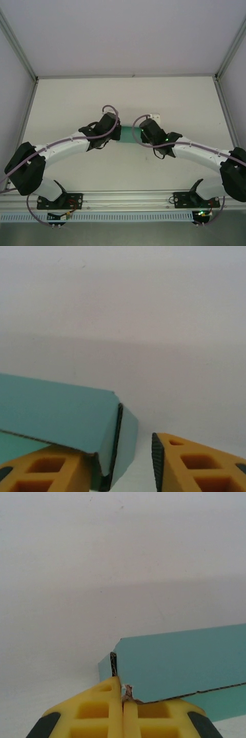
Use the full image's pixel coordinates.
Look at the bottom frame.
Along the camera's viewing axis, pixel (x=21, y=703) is 17.1 centimetres out.
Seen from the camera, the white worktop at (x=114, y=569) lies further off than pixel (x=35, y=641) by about 3.2 centimetres.
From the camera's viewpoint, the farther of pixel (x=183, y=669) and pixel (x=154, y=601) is pixel (x=154, y=601).
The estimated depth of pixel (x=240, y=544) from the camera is 25.7 centimetres.
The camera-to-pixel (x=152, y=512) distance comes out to 24.7 centimetres.
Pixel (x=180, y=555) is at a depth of 23.7 centimetres.
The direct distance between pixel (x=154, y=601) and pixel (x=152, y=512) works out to 11.7 centimetres.
